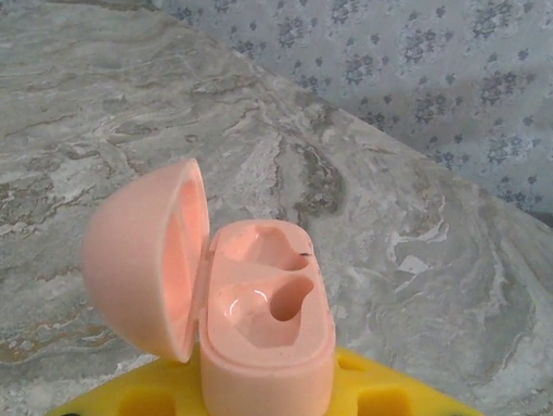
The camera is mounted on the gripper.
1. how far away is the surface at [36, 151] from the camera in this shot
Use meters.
roughly 0.314 meters
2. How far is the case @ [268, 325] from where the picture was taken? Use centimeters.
roughly 6.9 centimeters
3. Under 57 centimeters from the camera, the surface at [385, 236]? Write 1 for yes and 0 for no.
1
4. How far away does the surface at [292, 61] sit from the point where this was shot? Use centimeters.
roughly 65.7 centimeters
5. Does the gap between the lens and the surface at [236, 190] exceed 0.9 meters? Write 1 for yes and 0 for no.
0
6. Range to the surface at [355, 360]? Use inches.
roughly 3.1 inches
